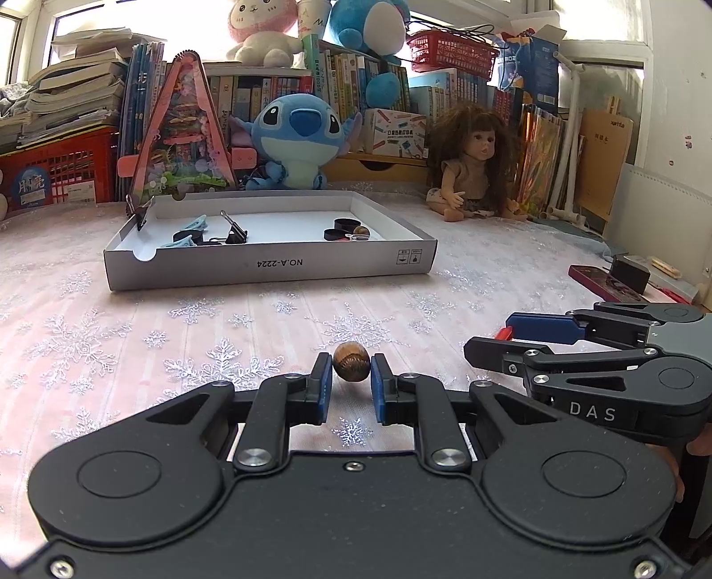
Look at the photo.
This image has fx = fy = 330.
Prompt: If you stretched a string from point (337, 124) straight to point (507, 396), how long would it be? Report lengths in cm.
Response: 50.6 cm

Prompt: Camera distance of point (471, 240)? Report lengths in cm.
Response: 46.0 cm

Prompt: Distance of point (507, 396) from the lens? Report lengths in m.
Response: 0.086 m

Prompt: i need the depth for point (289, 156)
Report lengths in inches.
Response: 18.8 in

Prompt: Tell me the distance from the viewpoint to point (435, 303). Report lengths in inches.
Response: 11.0 in

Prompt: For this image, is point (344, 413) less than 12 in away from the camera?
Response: yes

